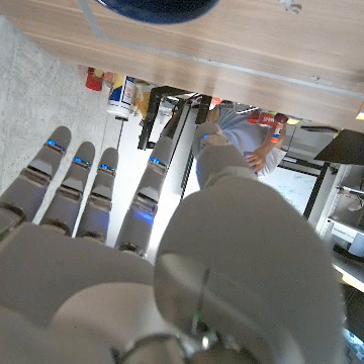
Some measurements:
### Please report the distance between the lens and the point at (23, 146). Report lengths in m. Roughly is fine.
Roughly 0.61 metres

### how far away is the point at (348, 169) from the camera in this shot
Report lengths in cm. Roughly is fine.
Roughly 252 centimetres

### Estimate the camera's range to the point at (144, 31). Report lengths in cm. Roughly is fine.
Roughly 40 centimetres

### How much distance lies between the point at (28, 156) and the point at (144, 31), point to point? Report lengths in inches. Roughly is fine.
Roughly 21 inches

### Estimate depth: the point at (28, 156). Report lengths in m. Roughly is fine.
Roughly 0.65 metres

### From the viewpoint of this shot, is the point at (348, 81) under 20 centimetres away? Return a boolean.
False

